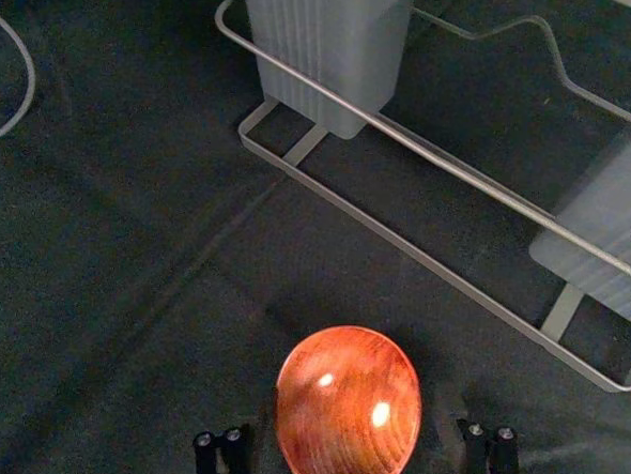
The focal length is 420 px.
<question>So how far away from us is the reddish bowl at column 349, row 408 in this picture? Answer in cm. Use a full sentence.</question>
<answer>From the lens, the reddish bowl at column 349, row 408 is about 18.0 cm away.</answer>
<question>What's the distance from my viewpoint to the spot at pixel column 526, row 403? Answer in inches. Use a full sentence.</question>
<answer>The range from the camera to the spot at pixel column 526, row 403 is 7.5 in.</answer>
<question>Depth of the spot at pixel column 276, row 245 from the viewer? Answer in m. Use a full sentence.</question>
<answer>The depth of the spot at pixel column 276, row 245 is 0.227 m.</answer>
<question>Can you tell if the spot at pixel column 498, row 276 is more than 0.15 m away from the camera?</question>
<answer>yep</answer>
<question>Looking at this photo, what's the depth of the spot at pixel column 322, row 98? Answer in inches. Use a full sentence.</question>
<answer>From where the picture was taken, the spot at pixel column 322, row 98 is about 7.4 in away.</answer>
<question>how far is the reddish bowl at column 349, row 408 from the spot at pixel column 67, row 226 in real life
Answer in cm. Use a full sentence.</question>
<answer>As the crow flies, the spot at pixel column 67, row 226 to the reddish bowl at column 349, row 408 is 17.9 cm.</answer>
